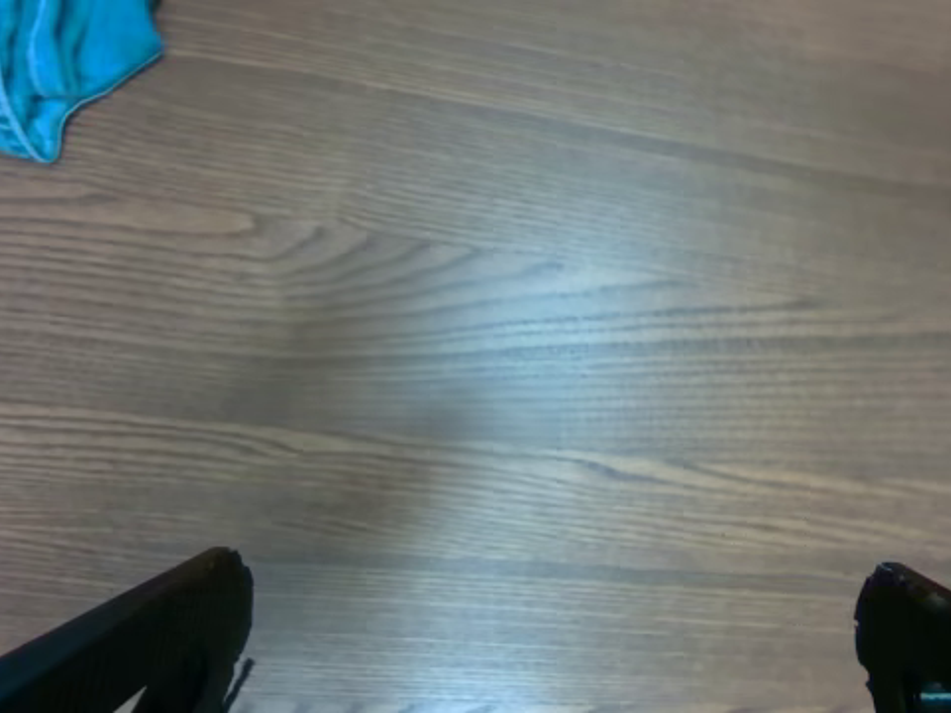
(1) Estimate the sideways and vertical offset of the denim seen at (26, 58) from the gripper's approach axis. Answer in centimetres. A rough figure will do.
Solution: Left by 27 cm; up by 7 cm.
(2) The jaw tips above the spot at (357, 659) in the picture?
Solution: Yes.
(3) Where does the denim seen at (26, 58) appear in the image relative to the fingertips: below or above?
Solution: Above.
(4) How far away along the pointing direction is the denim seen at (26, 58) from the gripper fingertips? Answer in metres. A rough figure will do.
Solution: 0.29 m.
